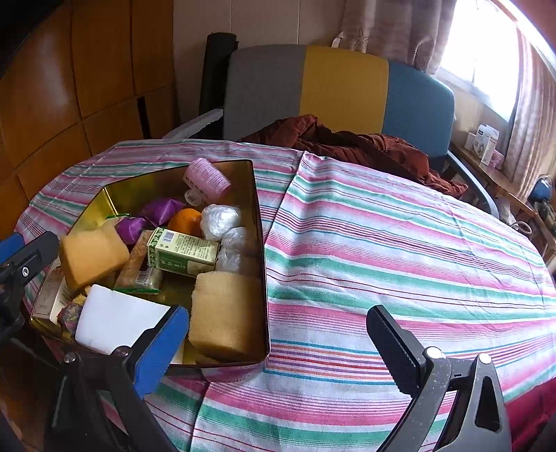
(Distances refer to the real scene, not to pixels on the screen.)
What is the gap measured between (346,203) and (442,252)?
0.597 feet

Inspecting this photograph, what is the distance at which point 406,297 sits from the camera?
0.212 metres

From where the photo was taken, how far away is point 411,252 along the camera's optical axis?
0.859ft

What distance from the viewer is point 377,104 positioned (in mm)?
720

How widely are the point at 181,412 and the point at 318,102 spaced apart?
3.415 feet

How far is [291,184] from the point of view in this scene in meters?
0.346

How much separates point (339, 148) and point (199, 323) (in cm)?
52.2

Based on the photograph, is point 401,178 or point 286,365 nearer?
point 286,365

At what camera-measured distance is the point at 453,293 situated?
215mm

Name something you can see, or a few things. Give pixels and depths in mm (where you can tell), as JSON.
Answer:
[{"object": "gold tin", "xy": [261, 243], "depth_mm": 188}, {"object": "tilted sponge", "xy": [92, 255]}, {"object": "green carton", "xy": [182, 251], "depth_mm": 189}, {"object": "brown cloth", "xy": [347, 142], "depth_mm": 530}]

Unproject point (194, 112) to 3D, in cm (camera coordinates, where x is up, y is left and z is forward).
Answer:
(89.1, 56.3, 117.9)

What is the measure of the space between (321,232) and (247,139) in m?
0.448

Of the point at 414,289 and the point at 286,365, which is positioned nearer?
the point at 286,365

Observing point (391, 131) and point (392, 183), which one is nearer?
point (392, 183)

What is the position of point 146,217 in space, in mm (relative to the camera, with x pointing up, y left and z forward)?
(36, 182, 255)

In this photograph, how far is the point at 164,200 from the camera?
27.1 cm

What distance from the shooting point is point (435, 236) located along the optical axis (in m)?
0.294

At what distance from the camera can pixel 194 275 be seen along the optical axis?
0.205 meters
